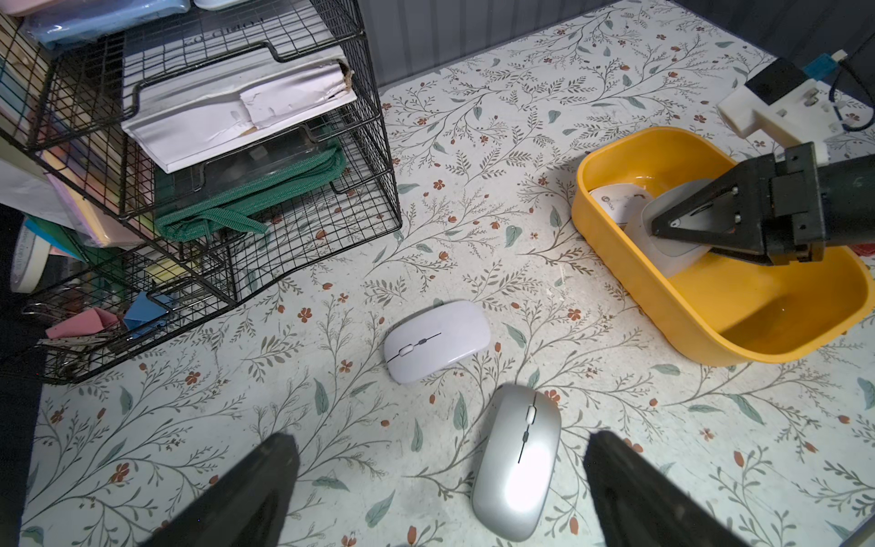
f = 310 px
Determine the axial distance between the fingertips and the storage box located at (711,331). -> about 13.8 cm
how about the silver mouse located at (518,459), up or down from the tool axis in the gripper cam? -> down
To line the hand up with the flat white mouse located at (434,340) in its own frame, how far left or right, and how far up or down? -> left 0.2 cm, down 10.5 cm
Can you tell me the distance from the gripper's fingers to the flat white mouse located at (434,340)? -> about 20.8 cm
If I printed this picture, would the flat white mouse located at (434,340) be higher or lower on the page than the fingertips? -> higher
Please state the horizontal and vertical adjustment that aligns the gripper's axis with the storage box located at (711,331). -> right 22.1 cm, down 6.3 cm
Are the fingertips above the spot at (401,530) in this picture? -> yes
